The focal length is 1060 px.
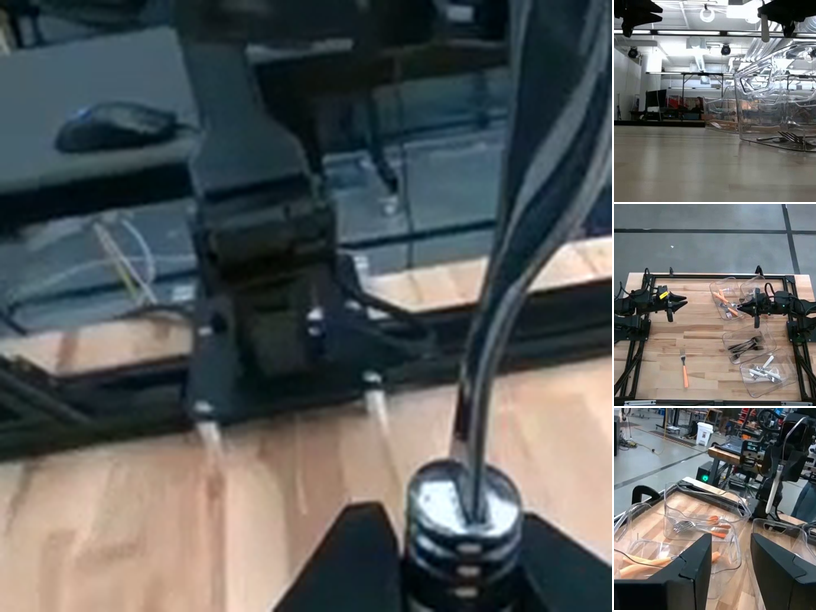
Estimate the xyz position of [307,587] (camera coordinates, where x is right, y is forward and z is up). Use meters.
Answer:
(0.000, 0.082, -0.022)

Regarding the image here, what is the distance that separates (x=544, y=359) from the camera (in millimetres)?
682

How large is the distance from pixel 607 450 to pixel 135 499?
0.904 feet

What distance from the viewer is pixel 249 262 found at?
2.134ft

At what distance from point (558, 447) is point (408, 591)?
532mm

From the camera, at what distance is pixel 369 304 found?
713mm

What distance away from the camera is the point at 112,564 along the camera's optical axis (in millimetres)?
568

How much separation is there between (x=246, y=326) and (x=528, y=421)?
18.6 centimetres

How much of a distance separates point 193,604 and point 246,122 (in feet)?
0.929

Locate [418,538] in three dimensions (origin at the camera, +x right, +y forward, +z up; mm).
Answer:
(10, 87, -20)

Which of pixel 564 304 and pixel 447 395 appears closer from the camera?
pixel 447 395

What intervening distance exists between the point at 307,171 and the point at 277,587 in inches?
9.60

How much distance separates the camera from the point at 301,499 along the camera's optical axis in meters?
0.594

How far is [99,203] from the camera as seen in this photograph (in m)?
1.048

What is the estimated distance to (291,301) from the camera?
0.663 meters

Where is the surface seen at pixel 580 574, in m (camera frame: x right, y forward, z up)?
(0.023, 0.085, -0.022)

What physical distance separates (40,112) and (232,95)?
2.074 feet

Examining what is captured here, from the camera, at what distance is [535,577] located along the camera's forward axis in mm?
85

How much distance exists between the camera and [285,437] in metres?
0.654
